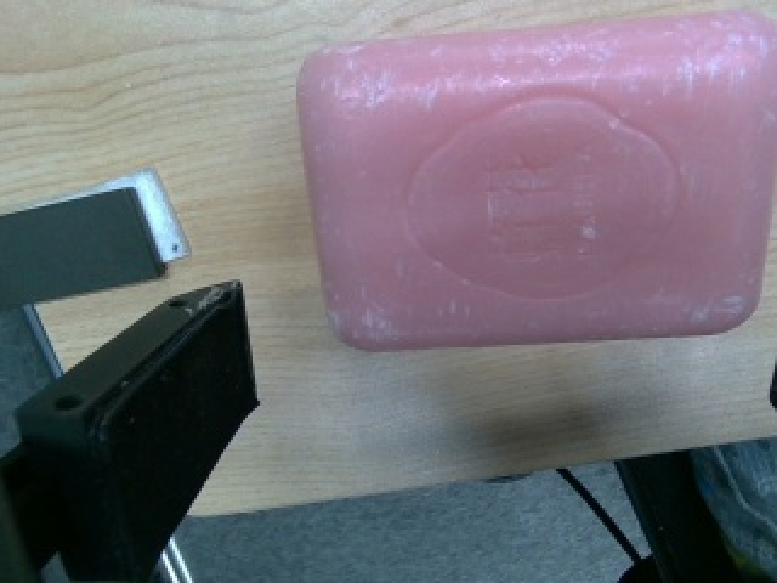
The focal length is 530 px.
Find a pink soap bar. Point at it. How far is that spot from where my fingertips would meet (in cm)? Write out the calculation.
Where the fingertips would meet: at (503, 301), depth ≈ 11.2 cm
Pink soap bar: at (540, 163), depth ≈ 8.1 cm
Ahead = object depth - fingertip depth = 8.1 - 11.2 = -3.1 cm
Right of the fingertips ≈ 0.3 cm
Down from the fingertips ≈ -2.2 cm
Distance = sqrt(ahead^2 + right^2 + down^2) = sqrt((-3.1)^2 + 0.3^2 + (-2.2)^2) = 3.8 cm
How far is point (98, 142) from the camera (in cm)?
11.3
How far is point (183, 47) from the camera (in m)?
0.106
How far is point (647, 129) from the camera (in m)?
0.079
